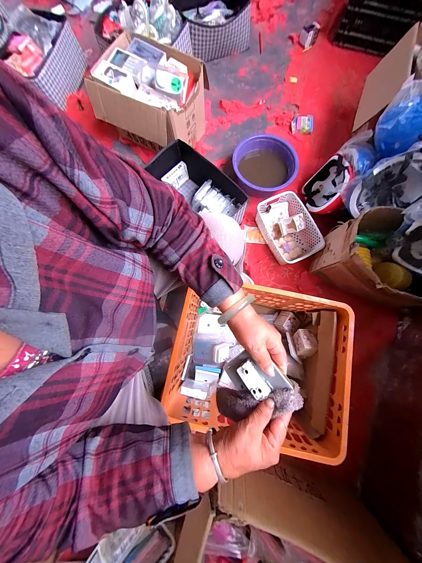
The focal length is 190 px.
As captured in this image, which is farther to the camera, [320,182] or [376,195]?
[320,182]

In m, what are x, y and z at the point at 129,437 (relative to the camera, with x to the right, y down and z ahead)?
(-0.123, 0.237, 0.281)

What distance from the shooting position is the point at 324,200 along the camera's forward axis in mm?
861

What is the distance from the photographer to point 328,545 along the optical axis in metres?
0.425

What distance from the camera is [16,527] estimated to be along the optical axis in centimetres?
17.7

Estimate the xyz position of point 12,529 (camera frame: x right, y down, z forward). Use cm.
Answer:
(-18.8, 23.5, 17.5)

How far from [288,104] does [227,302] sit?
1336 mm

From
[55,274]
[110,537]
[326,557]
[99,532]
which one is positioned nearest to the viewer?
[55,274]

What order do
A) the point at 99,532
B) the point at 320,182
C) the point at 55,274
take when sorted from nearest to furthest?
1. the point at 55,274
2. the point at 99,532
3. the point at 320,182

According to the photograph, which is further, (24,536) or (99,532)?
(99,532)

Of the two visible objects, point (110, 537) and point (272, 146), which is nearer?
point (110, 537)

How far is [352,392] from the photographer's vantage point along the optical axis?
2.365 ft

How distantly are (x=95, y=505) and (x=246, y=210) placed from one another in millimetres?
966

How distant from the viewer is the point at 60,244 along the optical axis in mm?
164

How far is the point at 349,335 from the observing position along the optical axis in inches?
19.80

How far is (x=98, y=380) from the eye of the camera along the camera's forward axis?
236 millimetres

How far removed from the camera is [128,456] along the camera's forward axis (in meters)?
0.255

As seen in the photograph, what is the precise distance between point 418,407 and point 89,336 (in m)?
0.964

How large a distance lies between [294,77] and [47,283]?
1.591 metres

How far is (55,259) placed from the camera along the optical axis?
0.171 m

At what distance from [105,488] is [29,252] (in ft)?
0.987

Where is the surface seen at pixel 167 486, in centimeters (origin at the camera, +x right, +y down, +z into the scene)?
(-5.5, 26.1, 23.5)

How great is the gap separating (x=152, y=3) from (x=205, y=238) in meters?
1.548
